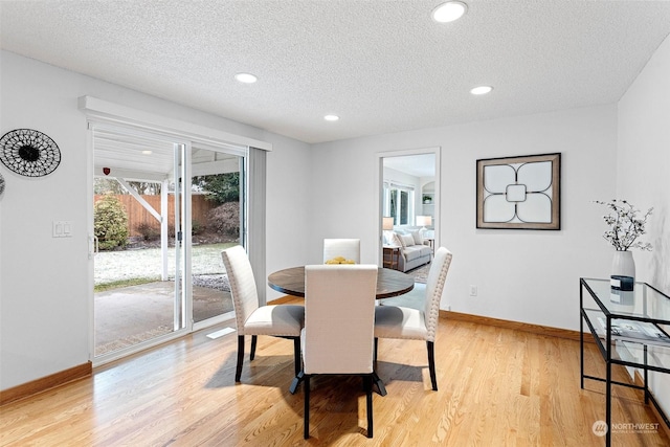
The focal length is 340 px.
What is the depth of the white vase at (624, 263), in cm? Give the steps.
Edge pixels: (623, 250), (623, 276)
Real span ≈ 16.6 cm
Apparent span = 276 − 250 = 26 px
Distance from the camera = focal length × real span ÷ apparent span = 340 × 16.6 ÷ 26 = 217.1 cm
